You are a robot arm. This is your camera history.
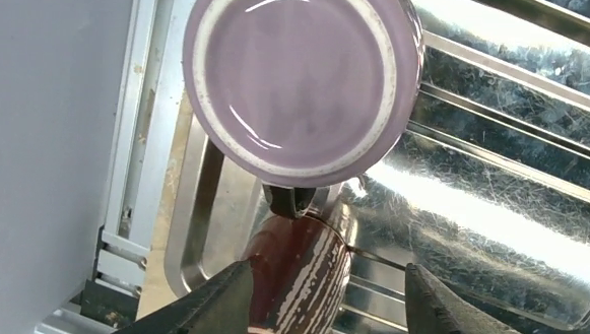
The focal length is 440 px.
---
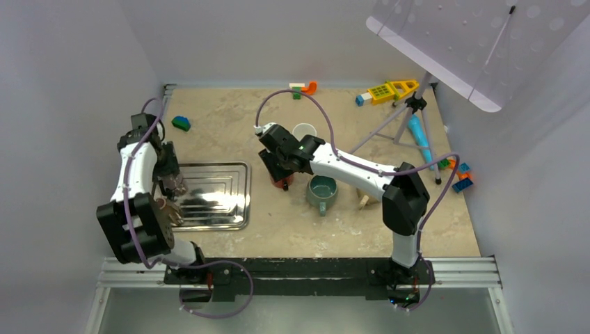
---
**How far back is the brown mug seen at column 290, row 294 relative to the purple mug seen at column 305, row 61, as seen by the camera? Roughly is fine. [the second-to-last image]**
Roughly 2 inches

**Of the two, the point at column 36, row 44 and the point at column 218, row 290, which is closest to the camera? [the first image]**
The point at column 218, row 290

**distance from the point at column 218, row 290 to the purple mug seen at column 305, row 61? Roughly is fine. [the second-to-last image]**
Roughly 3 inches

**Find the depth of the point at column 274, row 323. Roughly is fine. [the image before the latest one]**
Roughly 8 inches

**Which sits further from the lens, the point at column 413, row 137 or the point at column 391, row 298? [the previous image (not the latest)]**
The point at column 391, row 298

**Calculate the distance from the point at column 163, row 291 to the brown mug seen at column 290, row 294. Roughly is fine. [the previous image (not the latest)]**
Roughly 6 inches

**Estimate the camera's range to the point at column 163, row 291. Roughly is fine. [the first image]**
Roughly 12 inches

